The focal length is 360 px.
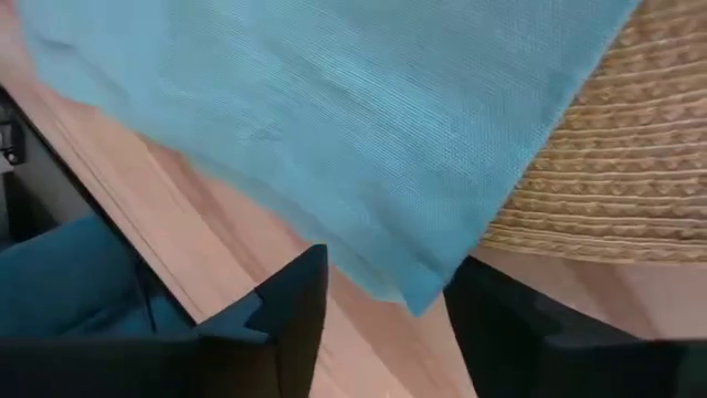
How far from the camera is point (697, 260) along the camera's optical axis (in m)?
0.07

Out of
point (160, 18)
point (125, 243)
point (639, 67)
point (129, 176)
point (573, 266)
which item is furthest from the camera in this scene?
point (125, 243)

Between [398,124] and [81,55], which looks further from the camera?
[81,55]

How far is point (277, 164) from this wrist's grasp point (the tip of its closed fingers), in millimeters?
53

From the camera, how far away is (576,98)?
0.07 meters

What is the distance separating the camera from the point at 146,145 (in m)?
0.18

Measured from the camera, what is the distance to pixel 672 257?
0.250 ft

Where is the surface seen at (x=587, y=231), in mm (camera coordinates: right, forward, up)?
(55, 82, -7)

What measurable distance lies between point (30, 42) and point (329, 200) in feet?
0.61

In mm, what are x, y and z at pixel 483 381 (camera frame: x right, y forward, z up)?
(29, 80, -41)

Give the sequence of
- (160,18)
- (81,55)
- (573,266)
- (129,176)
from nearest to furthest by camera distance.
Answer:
(573,266), (160,18), (81,55), (129,176)

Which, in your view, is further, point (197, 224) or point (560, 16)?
point (197, 224)

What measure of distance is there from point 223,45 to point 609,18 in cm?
10.7

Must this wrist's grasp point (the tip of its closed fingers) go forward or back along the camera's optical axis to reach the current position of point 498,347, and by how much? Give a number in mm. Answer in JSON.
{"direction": "back", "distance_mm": 36}

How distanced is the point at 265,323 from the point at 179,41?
115 millimetres

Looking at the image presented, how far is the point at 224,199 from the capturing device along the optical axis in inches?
6.34

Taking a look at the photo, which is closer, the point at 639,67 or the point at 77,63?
the point at 639,67

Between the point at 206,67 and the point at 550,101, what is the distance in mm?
112

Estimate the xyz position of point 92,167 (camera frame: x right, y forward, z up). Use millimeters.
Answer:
(-163, 222, 21)

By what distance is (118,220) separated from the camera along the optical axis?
237 mm

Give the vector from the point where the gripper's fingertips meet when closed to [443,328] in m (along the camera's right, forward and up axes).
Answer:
(0.021, 0.014, -0.026)

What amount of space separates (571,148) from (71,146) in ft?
0.89

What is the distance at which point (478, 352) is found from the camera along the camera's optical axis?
81 mm

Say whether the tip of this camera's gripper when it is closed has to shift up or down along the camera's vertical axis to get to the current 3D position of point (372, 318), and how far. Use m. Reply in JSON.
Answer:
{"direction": "down", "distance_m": 0.028}

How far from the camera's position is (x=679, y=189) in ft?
0.23

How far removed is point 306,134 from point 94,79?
126mm

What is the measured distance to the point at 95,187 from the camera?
0.762 feet
